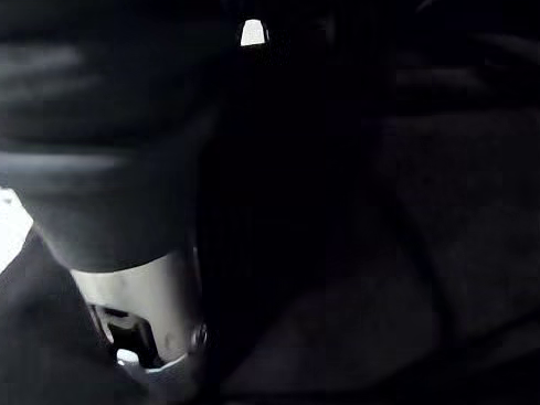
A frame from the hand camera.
[request] Find the real distance, not the image one, between the spot at pixel x=18, y=183 and the spot at pixel x=98, y=180. I need it in millimeters. No need to be exact. Answer in JSON.
[reply] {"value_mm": 15}
[request] distance camera the spot at pixel x=70, y=388
I need it in millimeters. No need to be exact. Answer in JSON.
[reply] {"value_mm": 84}
[request] From this vantage point, how far off is the spot at pixel x=136, y=196 (millimeters)? No need to be exact. Answer in JSON.
[reply] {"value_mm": 62}
[request] Find the distance between the spot at pixel x=71, y=113 and the spot at pixel x=70, y=388. I need it in millimeters. No need to be exact. Answer in JSON.
[reply] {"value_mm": 74}
[request] How far off is the spot at pixel x=18, y=183 from whoever took this picture (millimeters)? No need to be exact. Answer in JSON.
[reply] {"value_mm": 57}
[request] What distance separates the spot at pixel x=71, y=113 from the camera (millimeters)? No need to be exact. Answer in JSON.
[reply] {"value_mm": 52}
[request] Guess how far the spot at pixel x=31, y=67 is from the lens. I need it in millimeters. No need to be exact. Answer in JSON.
[reply] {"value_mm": 47}
[request] If I'm looking through this camera, how far away is the spot at pixel x=98, y=180 (millimeters)? No need to be exact. Answer in JSON.
[reply] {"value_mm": 58}
